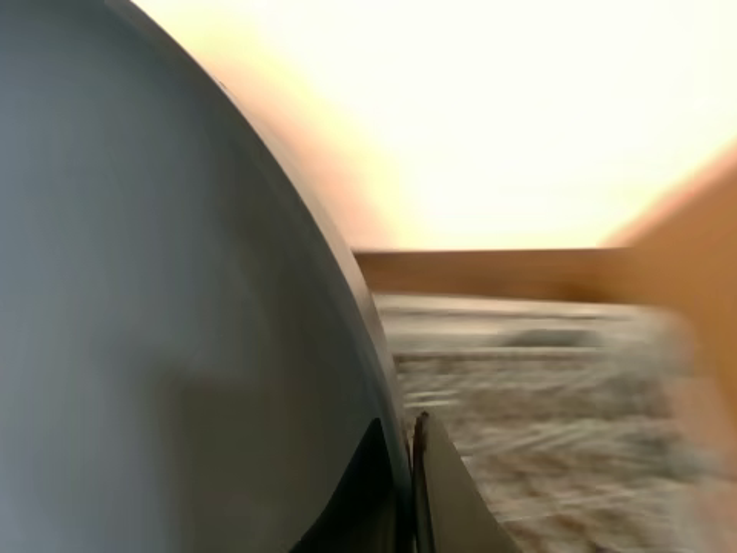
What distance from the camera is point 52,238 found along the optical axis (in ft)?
0.413

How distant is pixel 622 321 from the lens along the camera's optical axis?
1.768ft

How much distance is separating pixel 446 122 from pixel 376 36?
10.1 cm

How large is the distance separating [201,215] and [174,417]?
5.1cm

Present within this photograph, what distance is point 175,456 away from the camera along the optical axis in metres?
0.128

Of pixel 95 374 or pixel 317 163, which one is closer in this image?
pixel 95 374

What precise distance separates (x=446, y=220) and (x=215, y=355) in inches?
16.31

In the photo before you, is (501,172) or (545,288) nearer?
(501,172)

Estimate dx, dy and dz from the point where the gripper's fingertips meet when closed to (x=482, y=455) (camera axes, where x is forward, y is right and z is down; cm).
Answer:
(36.0, 10.1, 13.1)

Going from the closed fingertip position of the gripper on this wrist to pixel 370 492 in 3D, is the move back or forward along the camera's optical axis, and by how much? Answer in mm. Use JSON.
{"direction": "back", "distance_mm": 28}

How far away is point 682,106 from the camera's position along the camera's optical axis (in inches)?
17.15

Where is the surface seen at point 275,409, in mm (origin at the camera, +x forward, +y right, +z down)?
(121, -22, 32)

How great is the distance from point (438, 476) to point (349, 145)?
339 mm

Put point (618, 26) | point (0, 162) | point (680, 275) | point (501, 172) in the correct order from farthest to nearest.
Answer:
1. point (680, 275)
2. point (501, 172)
3. point (618, 26)
4. point (0, 162)

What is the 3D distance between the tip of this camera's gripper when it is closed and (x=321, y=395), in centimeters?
2.8

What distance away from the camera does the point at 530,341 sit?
0.513m

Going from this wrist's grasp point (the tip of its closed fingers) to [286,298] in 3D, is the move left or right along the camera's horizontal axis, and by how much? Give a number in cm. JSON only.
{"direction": "left", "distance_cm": 2.4}

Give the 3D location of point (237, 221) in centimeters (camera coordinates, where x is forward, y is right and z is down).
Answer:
(12.0, -3.1, -1.3)

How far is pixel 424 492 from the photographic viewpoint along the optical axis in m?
0.066

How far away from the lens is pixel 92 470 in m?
0.132

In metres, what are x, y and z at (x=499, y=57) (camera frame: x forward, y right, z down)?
(0.341, 0.091, -0.152)

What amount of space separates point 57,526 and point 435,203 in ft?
1.323

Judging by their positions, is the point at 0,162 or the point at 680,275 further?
the point at 680,275

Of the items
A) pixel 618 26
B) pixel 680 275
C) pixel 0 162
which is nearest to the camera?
pixel 0 162

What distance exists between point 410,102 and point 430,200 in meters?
0.134

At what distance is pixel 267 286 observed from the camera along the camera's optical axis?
0.120 m

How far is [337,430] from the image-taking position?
4.59 inches
